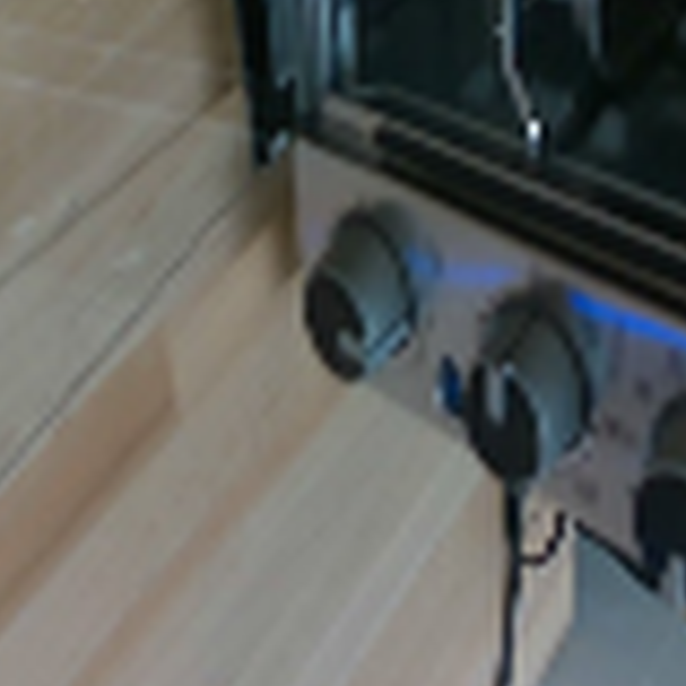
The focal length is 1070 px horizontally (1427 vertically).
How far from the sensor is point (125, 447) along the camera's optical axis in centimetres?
37.4

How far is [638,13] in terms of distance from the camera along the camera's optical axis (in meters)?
0.346

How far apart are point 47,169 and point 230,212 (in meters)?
0.083

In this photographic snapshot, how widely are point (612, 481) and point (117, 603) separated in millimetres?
179

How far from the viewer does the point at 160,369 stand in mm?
379

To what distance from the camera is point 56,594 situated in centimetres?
36.2

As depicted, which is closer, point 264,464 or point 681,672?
point 264,464

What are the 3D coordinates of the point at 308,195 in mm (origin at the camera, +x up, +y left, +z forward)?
(39, 12, 381)

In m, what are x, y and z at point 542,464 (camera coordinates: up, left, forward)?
(-0.027, -0.060, 0.322)

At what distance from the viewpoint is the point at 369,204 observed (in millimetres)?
361

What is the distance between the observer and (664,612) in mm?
810

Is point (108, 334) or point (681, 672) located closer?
point (108, 334)

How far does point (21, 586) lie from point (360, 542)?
0.206 metres

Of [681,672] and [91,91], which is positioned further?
[681,672]

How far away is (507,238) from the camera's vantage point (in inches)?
12.93

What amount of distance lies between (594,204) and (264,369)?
0.159 meters

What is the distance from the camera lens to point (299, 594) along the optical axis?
0.486m
